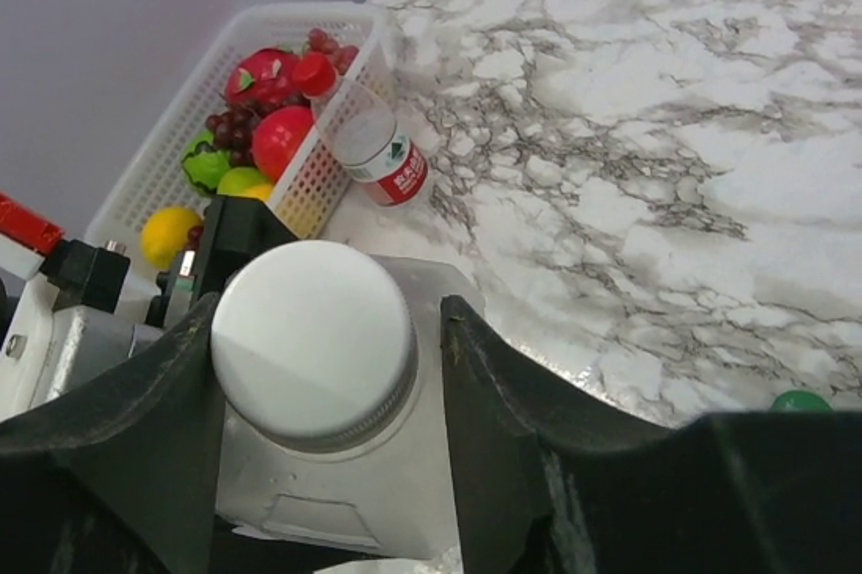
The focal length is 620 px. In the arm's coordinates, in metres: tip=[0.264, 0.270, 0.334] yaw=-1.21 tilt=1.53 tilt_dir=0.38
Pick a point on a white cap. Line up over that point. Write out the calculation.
White cap: at (314, 352)
Spot straight below the gripper: (622, 535)
Gap right in the picture ≈ 0.012 m, ignoring height (the point only appears left of the landing spot because of the viewpoint)
Gap up in the picture ≈ -0.025 m, ignoring height (the point only appears above the landing spot because of the viewpoint)
Picture right, in the arm's axes = (cos(yaw), sin(yaw)) = (cos(-1.21), sin(-1.21)) = (0.353, -0.936)
Picture up, in the arm's axes = (-sin(yaw), cos(yaw)) = (0.936, 0.353)
Move = gap right · picture right + gap up · picture up = 0.012 · (0.353, -0.936) + (-0.025) · (0.936, 0.353) = (-0.019, -0.020) m
Goal = tip + move = (0.264, 0.270) + (-0.019, -0.020) = (0.245, 0.250) m
Distance to move = √((-0.019)² + (-0.020)²) = 0.028 m
Lined up to begin with (within 0.02 m)? 0.028 ≥ 0.02, so no
